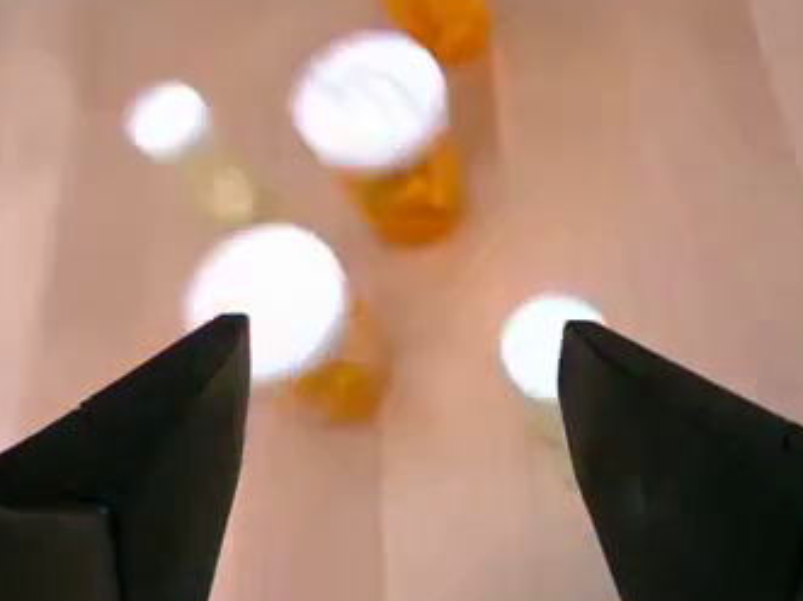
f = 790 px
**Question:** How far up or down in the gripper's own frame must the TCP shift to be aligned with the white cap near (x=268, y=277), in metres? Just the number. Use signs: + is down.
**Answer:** 0.028

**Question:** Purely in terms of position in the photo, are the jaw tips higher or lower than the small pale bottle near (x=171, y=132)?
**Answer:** lower

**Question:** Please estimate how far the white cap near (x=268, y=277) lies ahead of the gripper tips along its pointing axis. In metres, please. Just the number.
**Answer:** 0.091

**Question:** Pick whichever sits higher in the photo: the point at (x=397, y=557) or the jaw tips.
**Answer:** the jaw tips

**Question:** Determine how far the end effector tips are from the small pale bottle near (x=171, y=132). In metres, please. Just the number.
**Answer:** 0.162

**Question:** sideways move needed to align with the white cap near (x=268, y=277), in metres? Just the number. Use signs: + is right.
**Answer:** -0.028

